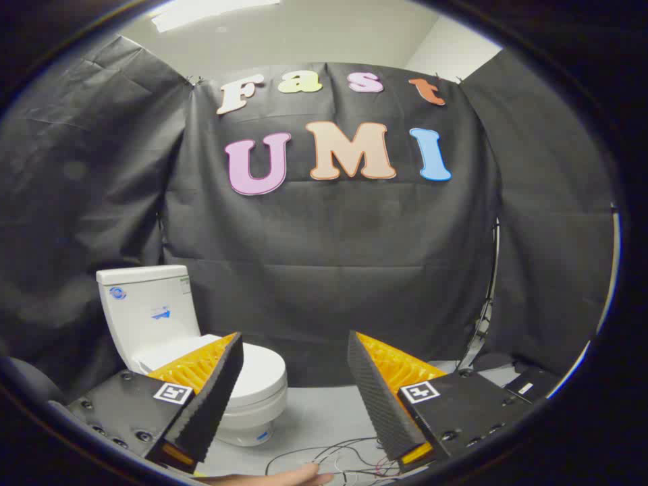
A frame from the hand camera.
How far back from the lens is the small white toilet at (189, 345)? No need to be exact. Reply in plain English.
The depth is 57 cm.

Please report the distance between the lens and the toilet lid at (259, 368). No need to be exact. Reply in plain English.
Close to 45 cm.

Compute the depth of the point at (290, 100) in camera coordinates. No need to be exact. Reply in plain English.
About 81 cm from the camera.

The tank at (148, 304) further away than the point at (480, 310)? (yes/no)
No.

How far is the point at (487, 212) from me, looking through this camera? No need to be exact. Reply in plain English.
The camera is 78 cm from the point at (487, 212).

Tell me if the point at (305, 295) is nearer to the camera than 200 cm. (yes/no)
Yes.

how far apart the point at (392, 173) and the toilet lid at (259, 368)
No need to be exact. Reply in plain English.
I'd say 86 cm.

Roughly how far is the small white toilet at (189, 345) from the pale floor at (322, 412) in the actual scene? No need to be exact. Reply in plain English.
Around 59 cm, point to point.

